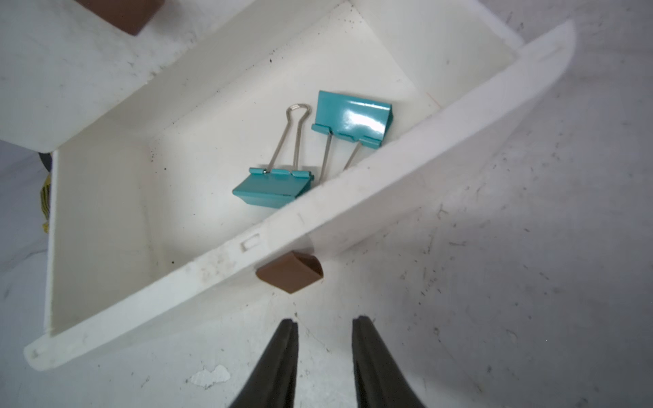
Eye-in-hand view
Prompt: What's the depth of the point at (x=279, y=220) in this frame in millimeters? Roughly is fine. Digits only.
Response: 99

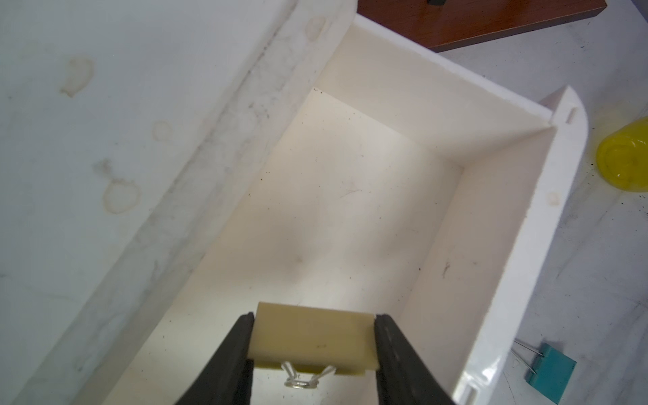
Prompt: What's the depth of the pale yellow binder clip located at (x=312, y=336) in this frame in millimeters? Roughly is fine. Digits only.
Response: 83

